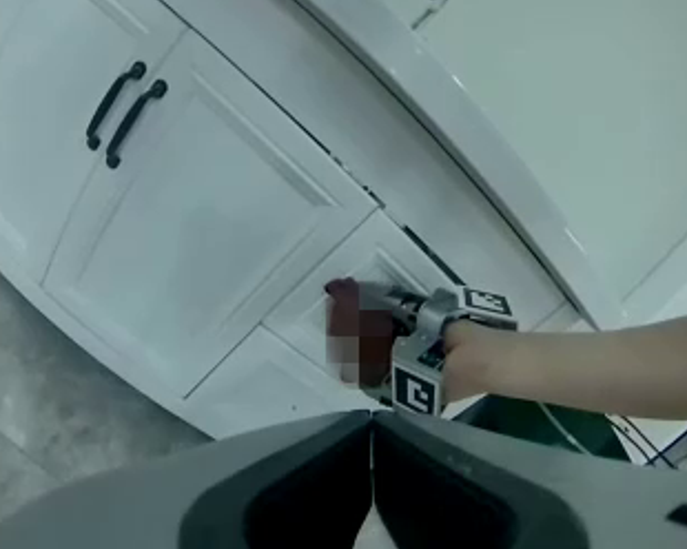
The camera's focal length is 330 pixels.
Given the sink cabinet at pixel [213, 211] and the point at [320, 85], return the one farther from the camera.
the sink cabinet at pixel [213, 211]

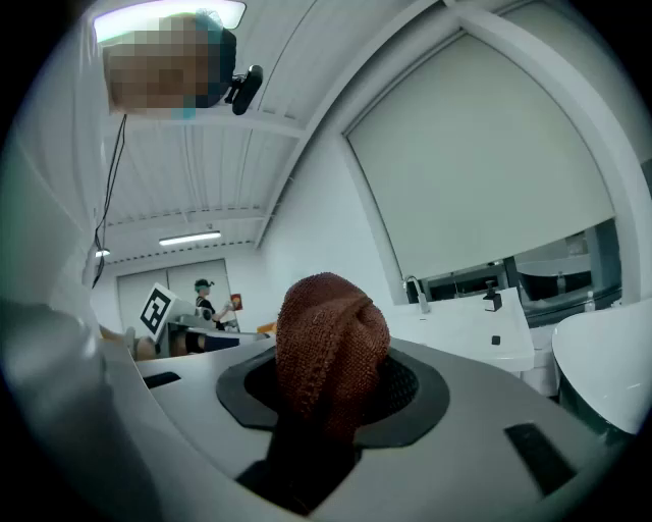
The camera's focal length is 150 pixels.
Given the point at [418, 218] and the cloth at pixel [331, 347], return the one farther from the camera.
the point at [418, 218]

